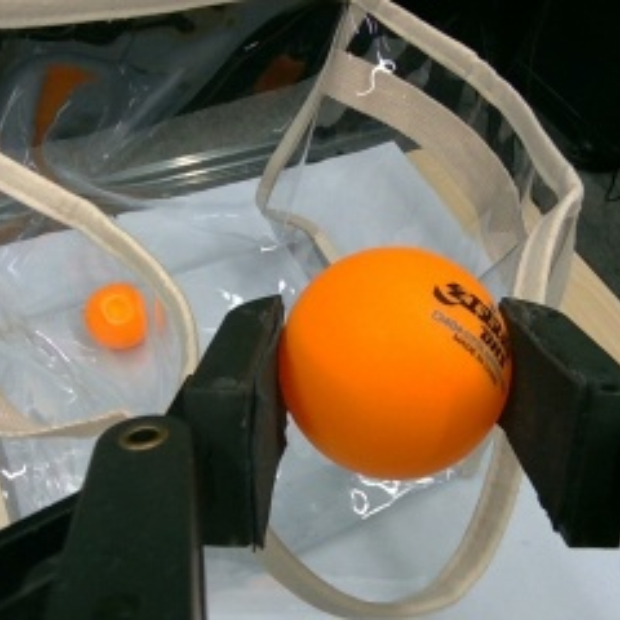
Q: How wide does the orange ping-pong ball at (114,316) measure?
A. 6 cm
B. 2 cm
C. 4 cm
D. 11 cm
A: C
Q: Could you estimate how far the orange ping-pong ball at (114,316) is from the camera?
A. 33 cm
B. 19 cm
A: A
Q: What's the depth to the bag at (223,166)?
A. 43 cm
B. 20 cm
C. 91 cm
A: A
